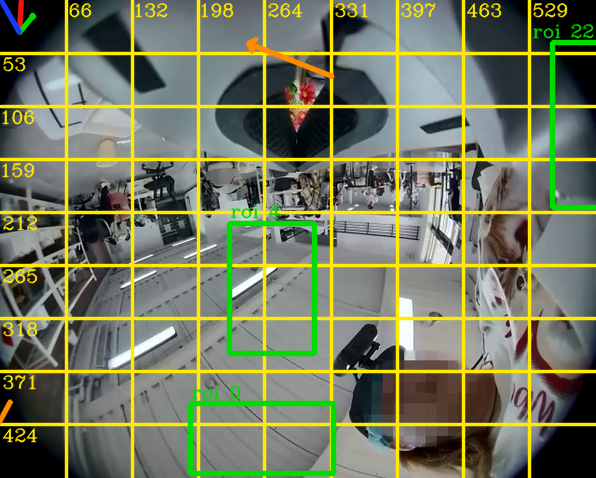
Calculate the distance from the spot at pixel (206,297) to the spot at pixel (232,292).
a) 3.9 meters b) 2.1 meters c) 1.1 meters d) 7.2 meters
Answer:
c
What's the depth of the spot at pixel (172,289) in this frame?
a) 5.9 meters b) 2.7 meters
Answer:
b
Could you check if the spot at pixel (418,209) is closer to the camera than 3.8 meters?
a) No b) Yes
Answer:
a
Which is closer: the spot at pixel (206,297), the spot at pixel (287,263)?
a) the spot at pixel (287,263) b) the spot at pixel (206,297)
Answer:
b
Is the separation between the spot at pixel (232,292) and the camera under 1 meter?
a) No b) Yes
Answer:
a
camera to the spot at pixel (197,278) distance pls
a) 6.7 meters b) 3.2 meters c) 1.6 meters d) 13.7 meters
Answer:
b
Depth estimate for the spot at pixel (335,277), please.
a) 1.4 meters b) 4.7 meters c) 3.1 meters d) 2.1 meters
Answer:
c
